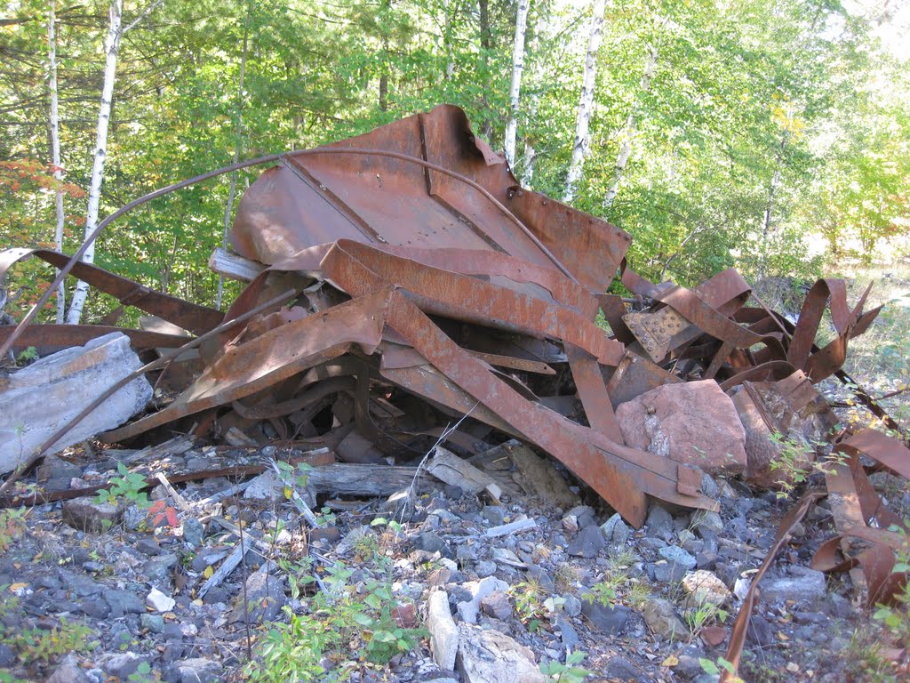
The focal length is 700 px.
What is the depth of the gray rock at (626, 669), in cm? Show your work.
Opposite edges: (606, 664), (653, 682)
Real size ≈ 16.2 cm
Size in pixels = √((653 - 606)² + (682 - 664)²) = 50 px
Depth = focal length · real size / size in pixels = 700 · 16.2 / 50 = 226.8 cm
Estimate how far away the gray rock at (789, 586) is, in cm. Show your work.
Opposite edges: (760, 588), (826, 588)
Real size ≈ 26.2 cm
Size in pixels = 826 - 760 = 66 px
Depth = focal length · real size / size in pixels = 700 · 26.2 / 66 = 277.9 cm
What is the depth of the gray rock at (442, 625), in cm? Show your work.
Opposite edges: (435, 588), (450, 671)
Real size ≈ 26.2 cm
Size in pixels = √((450 - 435)² + (671 - 588)²) = 84 px
Depth = focal length · real size / size in pixels = 700 · 26.2 / 84 = 218.3 cm
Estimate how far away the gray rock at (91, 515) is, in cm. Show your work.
Opposite edges: (62, 505), (117, 523)
Real size ≈ 23.0 cm
Size in pixels = √((117 - 62)² + (523 - 505)²) = 58 px
Depth = focal length · real size / size in pixels = 700 · 23.0 / 58 = 277.6 cm
